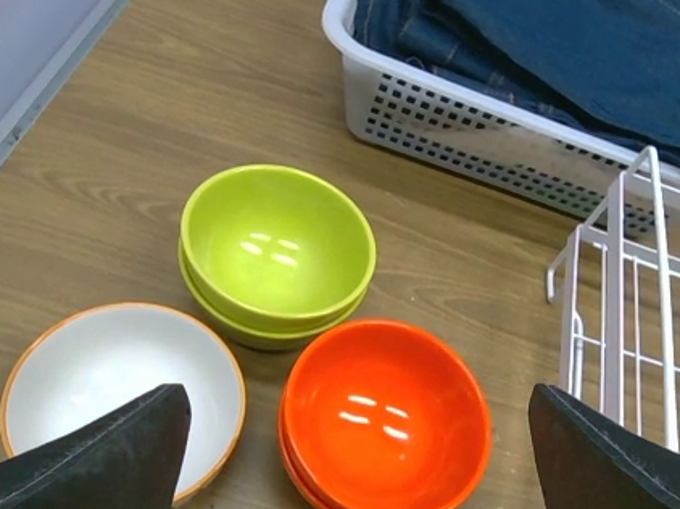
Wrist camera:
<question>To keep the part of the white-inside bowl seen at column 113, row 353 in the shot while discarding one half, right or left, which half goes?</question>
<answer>right</answer>
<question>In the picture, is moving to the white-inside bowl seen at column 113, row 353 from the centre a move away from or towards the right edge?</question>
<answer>away from</answer>
